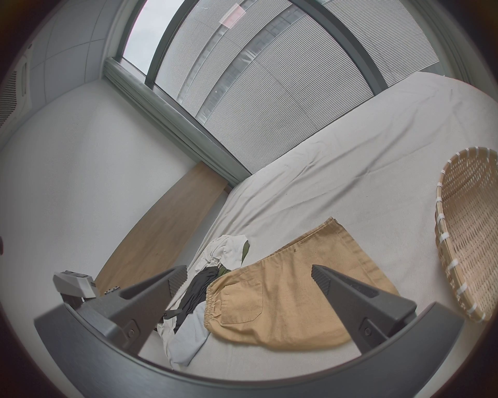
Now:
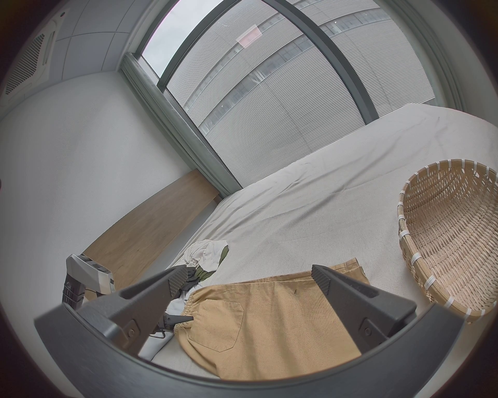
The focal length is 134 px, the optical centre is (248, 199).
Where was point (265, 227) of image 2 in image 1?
[285, 219]
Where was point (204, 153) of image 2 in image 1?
[206, 144]
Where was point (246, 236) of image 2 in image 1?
[265, 229]
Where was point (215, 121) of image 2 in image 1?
[211, 108]
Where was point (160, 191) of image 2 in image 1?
[168, 191]
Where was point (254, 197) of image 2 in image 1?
[266, 184]
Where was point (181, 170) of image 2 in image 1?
[186, 165]
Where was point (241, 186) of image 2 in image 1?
[250, 173]
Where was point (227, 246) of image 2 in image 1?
[247, 242]
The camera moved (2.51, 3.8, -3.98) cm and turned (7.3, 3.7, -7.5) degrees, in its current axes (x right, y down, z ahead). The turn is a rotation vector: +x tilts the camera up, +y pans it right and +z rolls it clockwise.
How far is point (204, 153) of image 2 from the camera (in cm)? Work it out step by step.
Match in image 1: (206, 144)
Lens distortion: small
With the camera's turn undone = (206, 144) rotated by (-7.3, -3.7, 7.5) degrees = (205, 157)
Disparity in y = 157 - 153 = 4 px, too small to triangulate
Estimated depth ≈ 127.0 cm
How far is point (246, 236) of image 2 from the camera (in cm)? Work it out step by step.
Match in image 1: (265, 229)
Lens distortion: small
With the camera's turn undone = (265, 229) rotated by (-7.3, -3.7, 7.5) degrees = (251, 249)
Disparity in y = 249 - 236 = 13 px
Pixels from centre = 249 - 199 = 50 px
Depth = (focal length × move down - pixels from centre × move ahead) / disparity = (134 × 3.8 - 50 × (-3.98)) / 13 = (509.2 - (-199)) / 13 = 708.2 / 13 = 54.5 cm
